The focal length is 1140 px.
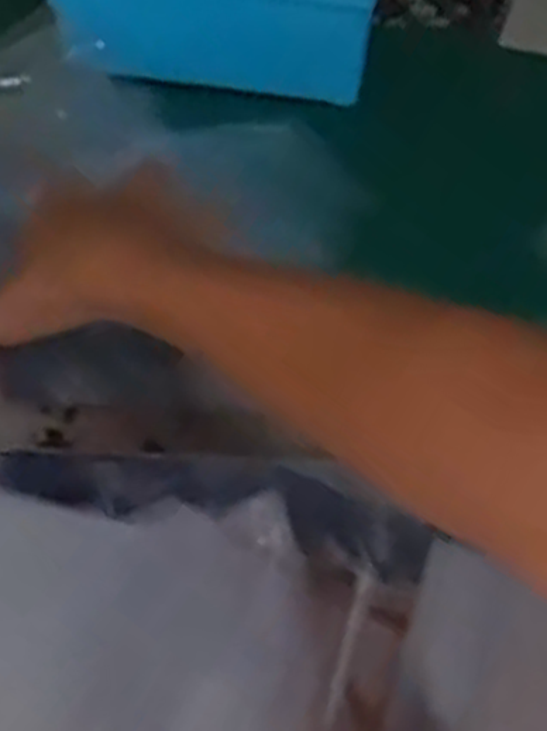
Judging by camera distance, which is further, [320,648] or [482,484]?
[320,648]

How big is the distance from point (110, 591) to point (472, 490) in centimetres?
17.2

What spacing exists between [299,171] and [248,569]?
12.67 inches

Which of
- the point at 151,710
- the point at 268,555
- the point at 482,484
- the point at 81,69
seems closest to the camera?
the point at 482,484

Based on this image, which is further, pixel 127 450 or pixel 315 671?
pixel 127 450

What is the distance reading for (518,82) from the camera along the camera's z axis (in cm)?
89.1

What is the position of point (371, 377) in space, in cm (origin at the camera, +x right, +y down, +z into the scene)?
(3.3, 0.4, 37.9)

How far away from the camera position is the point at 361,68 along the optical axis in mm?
814

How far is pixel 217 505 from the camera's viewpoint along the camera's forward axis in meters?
0.51

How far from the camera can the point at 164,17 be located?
0.81m

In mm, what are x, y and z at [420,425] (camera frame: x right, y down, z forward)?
(49, 20, 369)

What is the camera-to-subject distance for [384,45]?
86.6 cm

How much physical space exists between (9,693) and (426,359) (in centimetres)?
20.8

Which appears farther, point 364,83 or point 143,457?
point 364,83

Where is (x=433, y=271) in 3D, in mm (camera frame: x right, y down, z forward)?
(100, -58, 699)

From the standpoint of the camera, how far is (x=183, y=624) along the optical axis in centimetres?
45.1

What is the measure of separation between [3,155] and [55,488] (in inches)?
11.08

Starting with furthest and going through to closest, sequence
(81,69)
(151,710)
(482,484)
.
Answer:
(81,69)
(151,710)
(482,484)

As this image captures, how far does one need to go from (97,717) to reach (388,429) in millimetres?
163

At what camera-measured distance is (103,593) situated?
1.505 ft

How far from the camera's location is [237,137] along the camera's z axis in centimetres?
74.8

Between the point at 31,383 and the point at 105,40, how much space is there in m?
0.36

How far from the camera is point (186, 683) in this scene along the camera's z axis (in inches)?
17.24
